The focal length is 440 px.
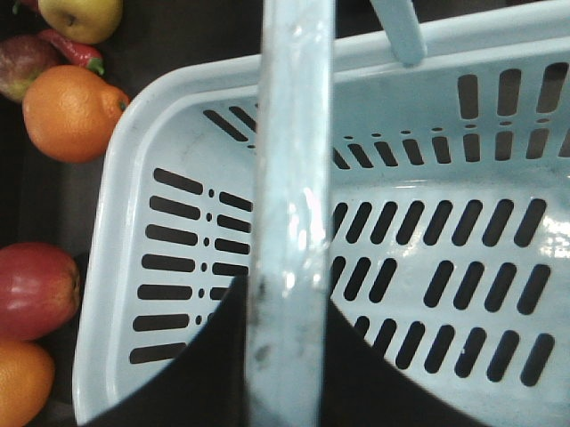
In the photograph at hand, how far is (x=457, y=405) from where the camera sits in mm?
275

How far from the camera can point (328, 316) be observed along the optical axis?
0.080m

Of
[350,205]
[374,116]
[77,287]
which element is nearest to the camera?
[374,116]

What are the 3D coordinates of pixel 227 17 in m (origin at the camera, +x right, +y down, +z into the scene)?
(-0.044, -0.171, 0.428)

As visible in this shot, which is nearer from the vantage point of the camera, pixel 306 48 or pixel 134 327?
pixel 306 48

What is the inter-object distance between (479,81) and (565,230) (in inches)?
5.51

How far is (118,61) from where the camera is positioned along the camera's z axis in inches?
19.42

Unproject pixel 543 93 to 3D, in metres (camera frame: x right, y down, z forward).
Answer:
(0.111, -0.042, 0.183)

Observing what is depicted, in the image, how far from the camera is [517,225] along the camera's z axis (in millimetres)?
276

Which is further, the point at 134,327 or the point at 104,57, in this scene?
the point at 104,57

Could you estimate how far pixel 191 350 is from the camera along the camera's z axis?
0.257ft

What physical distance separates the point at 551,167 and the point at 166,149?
9.04 inches

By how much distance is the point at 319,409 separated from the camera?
67 millimetres

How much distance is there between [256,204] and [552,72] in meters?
0.142

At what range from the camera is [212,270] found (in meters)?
0.288

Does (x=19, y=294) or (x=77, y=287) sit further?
(x=77, y=287)

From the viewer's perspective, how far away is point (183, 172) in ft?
0.856

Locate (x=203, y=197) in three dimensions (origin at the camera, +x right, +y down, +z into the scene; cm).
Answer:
(-4.4, 0.2, 27.9)

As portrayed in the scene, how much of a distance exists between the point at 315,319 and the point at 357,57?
0.450 ft

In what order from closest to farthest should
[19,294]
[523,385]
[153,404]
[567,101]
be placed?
[153,404] < [567,101] < [523,385] < [19,294]

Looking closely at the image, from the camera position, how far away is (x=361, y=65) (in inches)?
7.41

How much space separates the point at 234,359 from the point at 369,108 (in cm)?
16.9

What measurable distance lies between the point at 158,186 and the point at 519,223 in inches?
8.67
